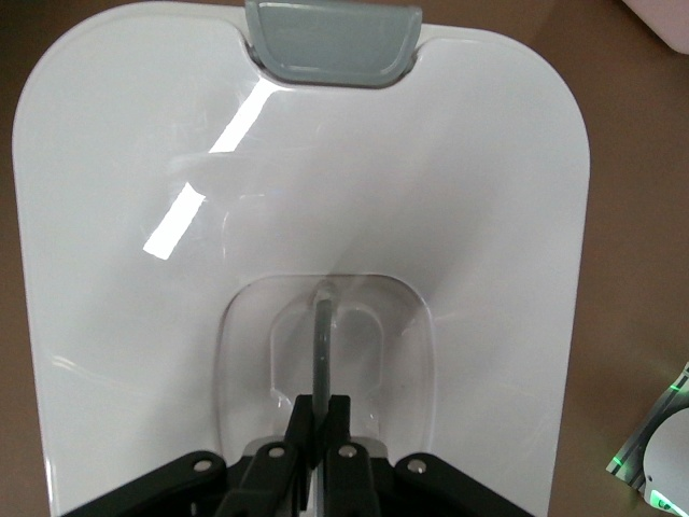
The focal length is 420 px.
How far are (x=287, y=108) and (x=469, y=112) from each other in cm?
7.1

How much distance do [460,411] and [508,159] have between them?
112 millimetres

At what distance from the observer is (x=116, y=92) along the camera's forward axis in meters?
0.145

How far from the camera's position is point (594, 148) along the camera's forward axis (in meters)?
0.493

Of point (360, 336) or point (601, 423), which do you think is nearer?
point (360, 336)

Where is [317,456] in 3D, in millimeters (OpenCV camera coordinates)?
(-10, 63, 136)

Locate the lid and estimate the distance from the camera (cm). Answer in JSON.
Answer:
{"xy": [140, 214], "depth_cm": 15.9}

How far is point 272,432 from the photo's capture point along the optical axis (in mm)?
188

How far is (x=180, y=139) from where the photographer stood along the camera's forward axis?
155 mm

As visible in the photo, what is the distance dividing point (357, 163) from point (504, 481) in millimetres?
163

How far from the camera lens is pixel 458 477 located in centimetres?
10.5

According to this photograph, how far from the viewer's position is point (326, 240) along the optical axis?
0.572 feet

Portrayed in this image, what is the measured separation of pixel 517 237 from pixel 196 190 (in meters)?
0.132

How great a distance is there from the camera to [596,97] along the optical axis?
1.580ft

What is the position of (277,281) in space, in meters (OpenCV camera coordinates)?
(-0.030, 0.008, 0.176)

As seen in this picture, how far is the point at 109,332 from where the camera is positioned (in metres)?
0.165

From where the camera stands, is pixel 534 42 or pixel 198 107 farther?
pixel 534 42

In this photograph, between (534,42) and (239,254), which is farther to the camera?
(534,42)
